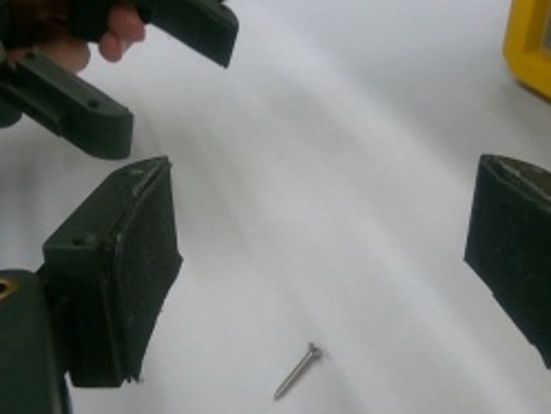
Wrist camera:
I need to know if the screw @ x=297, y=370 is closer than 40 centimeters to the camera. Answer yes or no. Yes.
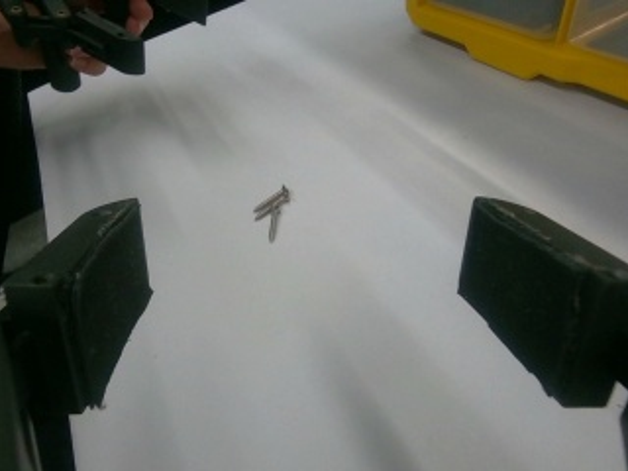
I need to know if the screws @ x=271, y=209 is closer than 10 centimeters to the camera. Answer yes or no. No.
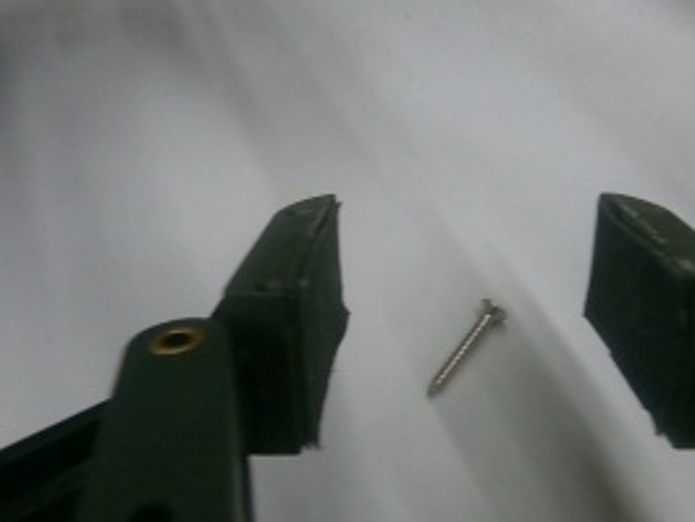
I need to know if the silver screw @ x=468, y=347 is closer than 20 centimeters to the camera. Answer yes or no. Yes.
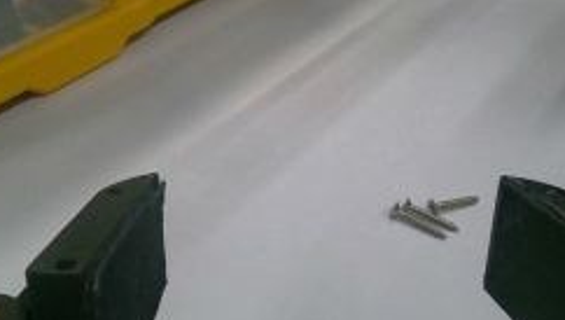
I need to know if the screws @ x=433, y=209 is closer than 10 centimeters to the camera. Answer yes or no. No.
